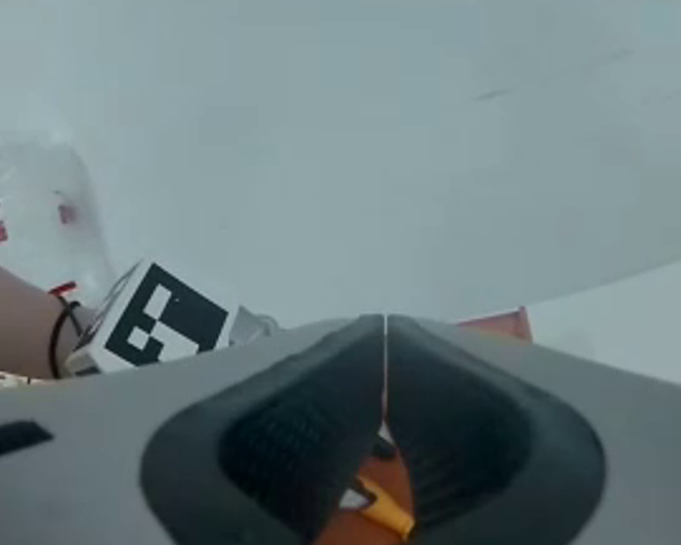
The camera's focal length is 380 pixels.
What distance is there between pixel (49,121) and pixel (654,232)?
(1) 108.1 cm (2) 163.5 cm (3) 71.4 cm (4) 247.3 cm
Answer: 2
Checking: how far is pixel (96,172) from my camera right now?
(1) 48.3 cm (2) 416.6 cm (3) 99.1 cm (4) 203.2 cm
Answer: 3
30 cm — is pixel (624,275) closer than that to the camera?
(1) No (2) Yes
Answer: 1
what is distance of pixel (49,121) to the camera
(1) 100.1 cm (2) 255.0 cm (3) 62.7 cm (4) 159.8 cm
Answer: 1
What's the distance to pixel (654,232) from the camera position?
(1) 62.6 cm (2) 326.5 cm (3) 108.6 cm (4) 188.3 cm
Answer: 1
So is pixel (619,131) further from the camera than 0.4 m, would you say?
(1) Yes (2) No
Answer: 1
